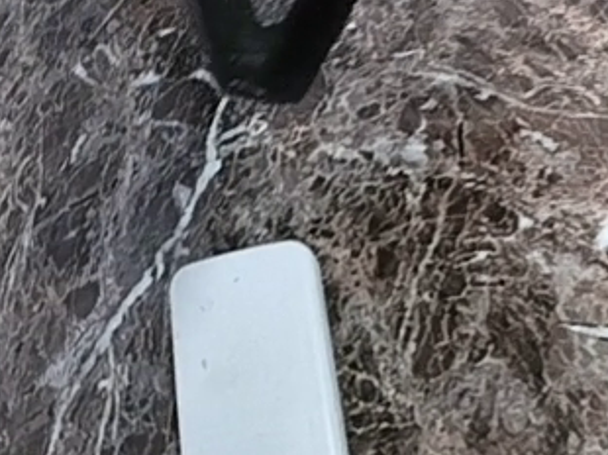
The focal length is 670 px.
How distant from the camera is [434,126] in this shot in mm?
264

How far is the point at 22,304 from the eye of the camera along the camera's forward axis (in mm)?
273

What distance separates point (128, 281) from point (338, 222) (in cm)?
8.7

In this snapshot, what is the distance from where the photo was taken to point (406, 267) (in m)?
0.24

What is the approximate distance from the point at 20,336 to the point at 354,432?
0.485 feet

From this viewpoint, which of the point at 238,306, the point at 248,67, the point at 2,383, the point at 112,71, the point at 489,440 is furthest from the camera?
the point at 112,71

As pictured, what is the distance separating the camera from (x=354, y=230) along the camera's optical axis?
0.25m

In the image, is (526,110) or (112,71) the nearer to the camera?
(526,110)

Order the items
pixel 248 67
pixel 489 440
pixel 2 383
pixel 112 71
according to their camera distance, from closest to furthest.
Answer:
1. pixel 248 67
2. pixel 489 440
3. pixel 2 383
4. pixel 112 71

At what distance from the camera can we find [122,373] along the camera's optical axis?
0.807ft

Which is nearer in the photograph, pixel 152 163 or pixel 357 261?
pixel 357 261

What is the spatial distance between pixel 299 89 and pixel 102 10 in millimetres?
278

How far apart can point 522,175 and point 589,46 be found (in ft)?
0.25

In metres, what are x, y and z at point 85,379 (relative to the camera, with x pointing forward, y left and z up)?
(0.249, 0.086, -0.058)

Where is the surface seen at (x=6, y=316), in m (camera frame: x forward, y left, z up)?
(0.272, 0.130, -0.036)

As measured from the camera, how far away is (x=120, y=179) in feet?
0.95

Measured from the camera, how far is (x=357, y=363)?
22.6 centimetres

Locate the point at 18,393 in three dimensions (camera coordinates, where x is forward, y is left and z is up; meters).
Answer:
(0.254, 0.118, -0.066)

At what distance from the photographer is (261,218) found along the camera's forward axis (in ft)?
0.86

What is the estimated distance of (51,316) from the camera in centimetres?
26.6

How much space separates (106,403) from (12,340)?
2.31 inches

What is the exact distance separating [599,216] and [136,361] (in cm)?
18.1

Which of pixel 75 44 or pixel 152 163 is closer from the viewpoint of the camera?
pixel 152 163
